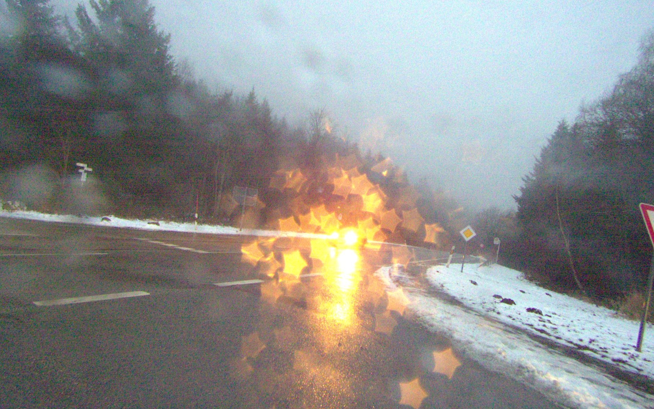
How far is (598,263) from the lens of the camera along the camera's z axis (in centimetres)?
2464

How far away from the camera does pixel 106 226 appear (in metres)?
17.1

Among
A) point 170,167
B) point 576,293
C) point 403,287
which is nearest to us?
point 403,287

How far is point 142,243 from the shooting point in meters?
12.5

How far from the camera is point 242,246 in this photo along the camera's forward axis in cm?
1595

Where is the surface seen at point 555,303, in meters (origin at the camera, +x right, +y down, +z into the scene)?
(8.38, 3.52, 13.18)

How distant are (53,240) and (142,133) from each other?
22719mm

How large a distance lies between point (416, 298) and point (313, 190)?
48.5 meters

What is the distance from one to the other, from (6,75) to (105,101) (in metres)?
9.11

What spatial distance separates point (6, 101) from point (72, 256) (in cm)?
2754

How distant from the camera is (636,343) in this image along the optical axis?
7.33 meters

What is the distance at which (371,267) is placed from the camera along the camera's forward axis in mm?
14635

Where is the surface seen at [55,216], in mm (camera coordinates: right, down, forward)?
(-13947, 599, 19313)

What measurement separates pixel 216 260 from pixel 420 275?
23.1ft

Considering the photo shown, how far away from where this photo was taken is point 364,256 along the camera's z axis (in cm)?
1989

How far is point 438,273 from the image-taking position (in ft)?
46.5

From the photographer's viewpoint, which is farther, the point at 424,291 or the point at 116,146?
the point at 116,146

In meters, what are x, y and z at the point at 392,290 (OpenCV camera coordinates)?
(1.74, 2.20, 9.58)

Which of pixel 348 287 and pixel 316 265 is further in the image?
pixel 316 265

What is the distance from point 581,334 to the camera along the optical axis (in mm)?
6469

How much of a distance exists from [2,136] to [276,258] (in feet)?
104

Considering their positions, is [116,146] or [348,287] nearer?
[348,287]

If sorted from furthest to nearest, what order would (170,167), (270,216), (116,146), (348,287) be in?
(270,216) > (170,167) > (116,146) > (348,287)
